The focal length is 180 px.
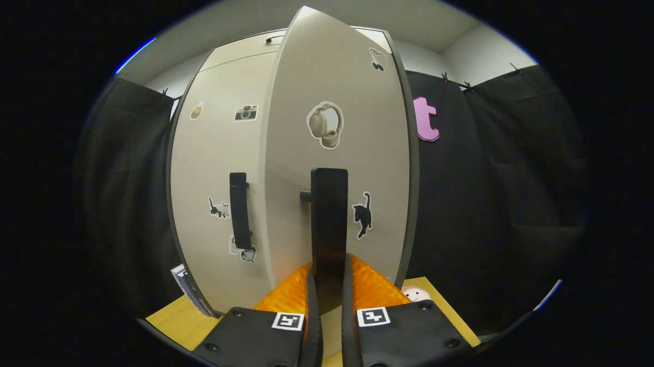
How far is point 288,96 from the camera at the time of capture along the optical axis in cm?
10.8

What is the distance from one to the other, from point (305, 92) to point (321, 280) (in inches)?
5.97

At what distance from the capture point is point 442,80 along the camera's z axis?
408 mm

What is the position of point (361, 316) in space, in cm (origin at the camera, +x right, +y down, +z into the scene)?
(1.4, 6.3, 5.2)

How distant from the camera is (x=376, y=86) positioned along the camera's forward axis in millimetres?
141

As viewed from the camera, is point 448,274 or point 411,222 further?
point 448,274

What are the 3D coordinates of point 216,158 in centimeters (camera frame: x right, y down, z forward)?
(-11.4, -3.1, 15.3)

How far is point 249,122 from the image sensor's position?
0.489 feet

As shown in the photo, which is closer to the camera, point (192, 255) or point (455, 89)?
point (192, 255)

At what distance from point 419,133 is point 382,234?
15.79 inches

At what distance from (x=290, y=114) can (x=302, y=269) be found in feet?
0.401

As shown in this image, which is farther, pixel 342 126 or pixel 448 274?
pixel 448 274

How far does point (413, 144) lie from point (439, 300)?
40.8cm

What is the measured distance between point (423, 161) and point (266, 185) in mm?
445

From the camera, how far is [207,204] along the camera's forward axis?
15.5 centimetres

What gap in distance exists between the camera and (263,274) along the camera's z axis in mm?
165

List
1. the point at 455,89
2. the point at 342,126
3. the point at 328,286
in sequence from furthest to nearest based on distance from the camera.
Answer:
the point at 455,89, the point at 342,126, the point at 328,286

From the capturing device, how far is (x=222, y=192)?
157 mm

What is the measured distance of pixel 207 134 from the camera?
151 millimetres

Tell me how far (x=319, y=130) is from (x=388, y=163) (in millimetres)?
68

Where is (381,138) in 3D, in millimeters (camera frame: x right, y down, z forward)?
(47, -45, 143)

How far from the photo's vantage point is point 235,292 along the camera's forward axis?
15.6 centimetres

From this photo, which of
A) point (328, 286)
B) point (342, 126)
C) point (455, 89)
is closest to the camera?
point (328, 286)
